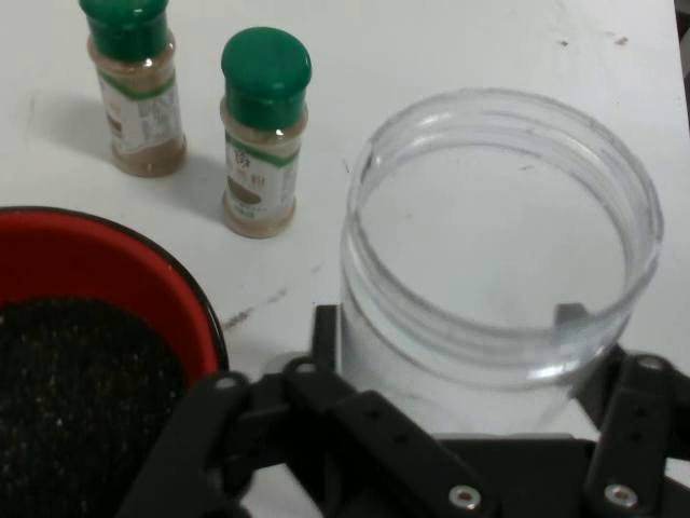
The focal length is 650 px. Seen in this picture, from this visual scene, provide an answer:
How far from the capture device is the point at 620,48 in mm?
471

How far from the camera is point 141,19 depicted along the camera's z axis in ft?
0.897

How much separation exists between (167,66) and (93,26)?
0.121ft

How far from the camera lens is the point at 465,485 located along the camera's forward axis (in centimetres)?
9.4

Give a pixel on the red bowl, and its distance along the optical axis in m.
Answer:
(97, 269), 0.267 m

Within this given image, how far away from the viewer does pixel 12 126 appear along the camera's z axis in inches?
13.99

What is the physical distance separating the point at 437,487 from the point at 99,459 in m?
0.178

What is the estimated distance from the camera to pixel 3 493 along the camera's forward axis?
223 millimetres

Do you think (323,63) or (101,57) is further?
(323,63)

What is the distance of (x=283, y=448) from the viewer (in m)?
0.140

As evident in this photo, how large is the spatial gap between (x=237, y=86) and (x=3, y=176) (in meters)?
0.157

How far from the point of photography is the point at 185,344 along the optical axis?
0.251 m

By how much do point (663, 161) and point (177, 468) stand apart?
39.1 centimetres

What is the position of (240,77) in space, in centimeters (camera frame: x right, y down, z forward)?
(-4.1, -7.0, 25.5)

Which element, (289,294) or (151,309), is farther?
(289,294)

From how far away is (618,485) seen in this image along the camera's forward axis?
9.7 cm

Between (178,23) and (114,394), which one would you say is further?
(178,23)

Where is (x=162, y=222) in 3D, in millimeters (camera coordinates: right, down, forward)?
(-94, -18, 335)

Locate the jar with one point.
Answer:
(500, 205)
